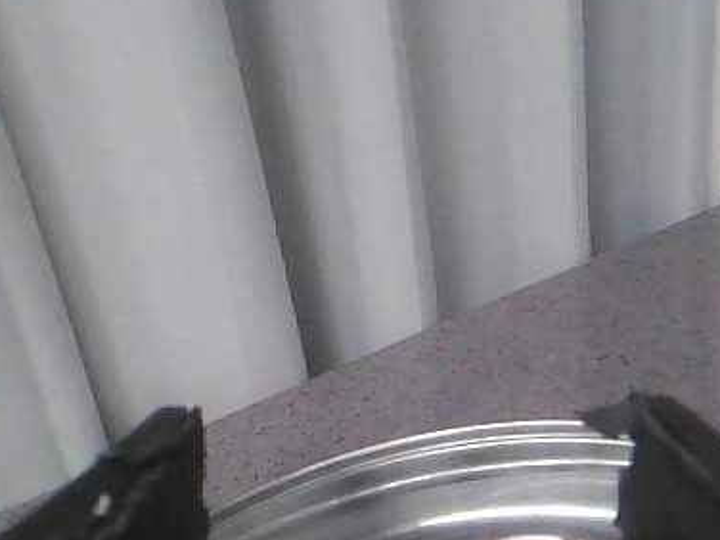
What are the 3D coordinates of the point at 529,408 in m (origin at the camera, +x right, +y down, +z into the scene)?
(0.088, 0.072, 0.489)

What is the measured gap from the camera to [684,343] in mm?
525

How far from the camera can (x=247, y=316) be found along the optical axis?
0.520 metres

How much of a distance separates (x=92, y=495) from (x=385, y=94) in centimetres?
45.1

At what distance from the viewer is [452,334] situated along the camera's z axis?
0.564 metres

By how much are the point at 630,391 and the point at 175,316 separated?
0.795ft

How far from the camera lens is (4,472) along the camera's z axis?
1.563ft

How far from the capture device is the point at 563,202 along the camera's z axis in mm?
627

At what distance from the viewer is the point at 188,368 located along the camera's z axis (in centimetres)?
52.0

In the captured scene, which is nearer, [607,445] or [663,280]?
[607,445]

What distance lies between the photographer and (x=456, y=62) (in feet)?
1.836

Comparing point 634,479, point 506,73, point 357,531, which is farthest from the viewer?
point 506,73

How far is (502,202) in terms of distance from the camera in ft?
2.005

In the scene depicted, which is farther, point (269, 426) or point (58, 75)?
point (269, 426)

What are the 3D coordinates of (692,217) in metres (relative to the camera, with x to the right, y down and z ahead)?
(0.240, -0.038, 0.671)

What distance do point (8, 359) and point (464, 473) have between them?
287 mm

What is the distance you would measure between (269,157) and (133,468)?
44.0 cm

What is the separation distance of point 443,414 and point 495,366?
0.169ft

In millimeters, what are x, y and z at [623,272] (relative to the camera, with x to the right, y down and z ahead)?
(172, 2, 610)

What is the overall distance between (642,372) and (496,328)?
94 millimetres

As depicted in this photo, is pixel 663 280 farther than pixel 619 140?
No

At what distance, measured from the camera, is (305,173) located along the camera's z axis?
0.533 m

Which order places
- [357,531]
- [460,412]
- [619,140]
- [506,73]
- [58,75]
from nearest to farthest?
[357,531] < [58,75] < [460,412] < [506,73] < [619,140]
